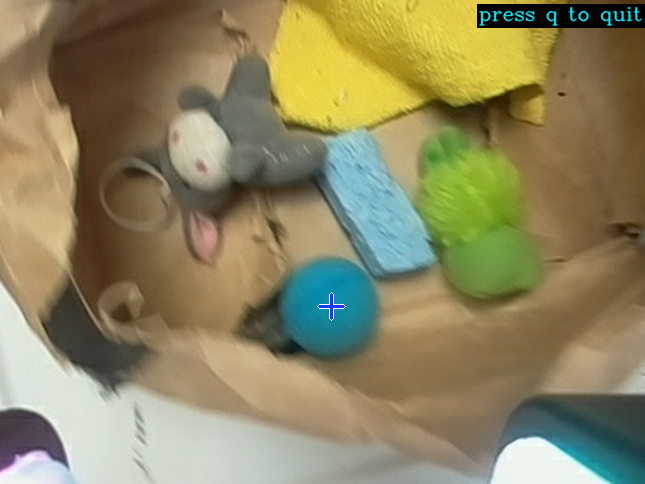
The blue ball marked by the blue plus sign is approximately 4 cm in width.
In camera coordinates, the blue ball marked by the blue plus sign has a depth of 23 cm.
